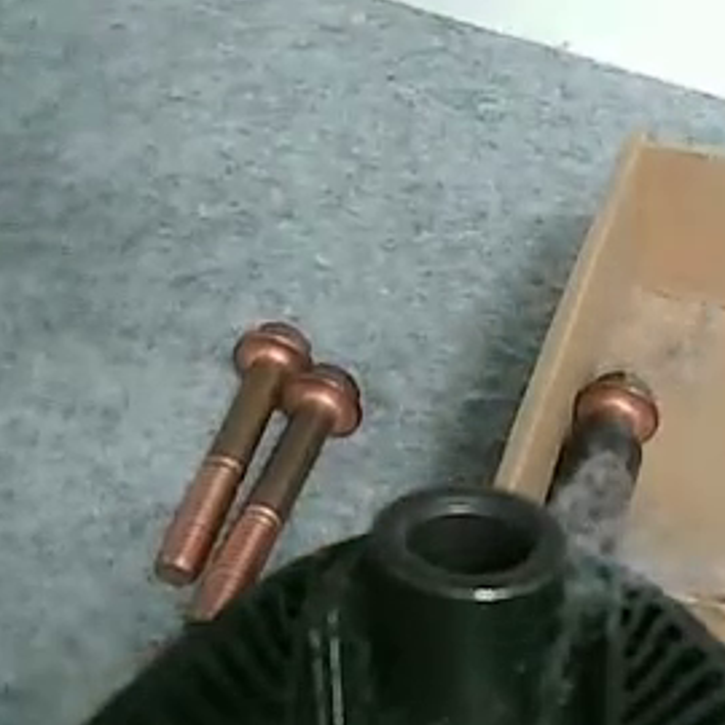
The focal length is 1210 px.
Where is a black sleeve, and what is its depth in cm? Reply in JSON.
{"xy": [463, 640], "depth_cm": 10.6}
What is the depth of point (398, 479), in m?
0.291
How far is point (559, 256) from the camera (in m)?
0.377
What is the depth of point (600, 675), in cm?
11.0
